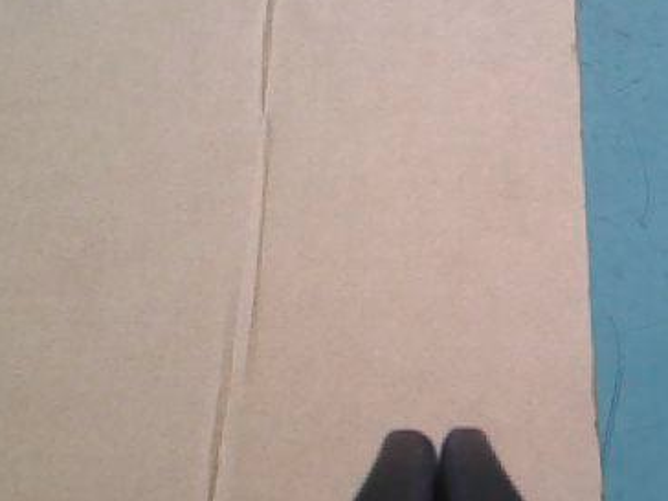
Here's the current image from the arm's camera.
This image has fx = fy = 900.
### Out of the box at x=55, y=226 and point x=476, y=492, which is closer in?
Point x=476, y=492

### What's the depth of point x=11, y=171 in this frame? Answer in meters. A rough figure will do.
About 0.28 m

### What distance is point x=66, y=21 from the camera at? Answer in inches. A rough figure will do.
About 12 in

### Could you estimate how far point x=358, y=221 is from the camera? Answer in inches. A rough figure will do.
About 10 in

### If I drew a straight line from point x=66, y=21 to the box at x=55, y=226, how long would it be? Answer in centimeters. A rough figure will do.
About 7 cm

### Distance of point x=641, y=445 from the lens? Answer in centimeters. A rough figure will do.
About 23 cm

